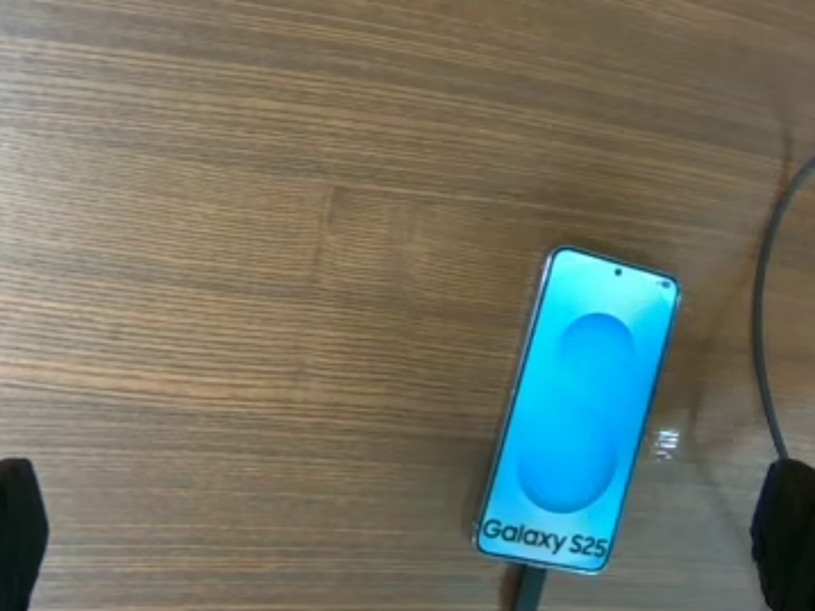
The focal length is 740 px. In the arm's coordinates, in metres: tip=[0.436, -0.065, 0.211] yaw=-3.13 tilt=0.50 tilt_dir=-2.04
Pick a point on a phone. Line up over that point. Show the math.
Phone: pixel (605, 307)
Where the gripper would land: (277, 306)
Offset right in the image ≈ 0.149 m
Offset up in the image ≈ -0.003 m
Image right, in the arm's axes = (cos(yaw), sin(yaw)) = (cos(-3.13), sin(-3.13)) = (-1.000, -0.012)
Image up, in the arm's axes = (-sin(yaw), cos(yaw)) = (0.012, -1.000)
Move = offset right · image right + offset up · image up = 0.149 · (-1.000, -0.012) + (-0.003) · (0.012, -1.000) = (-0.149, 0.001) m
Target = tip + move = (0.436, -0.065) + (-0.149, 0.001) = (0.287, -0.064) m
Length of the move = √((-0.149)² + 0.001²) = 0.149 m
Lined up to begin with (within 0.02 m)? 0.149 ≥ 0.02, so no
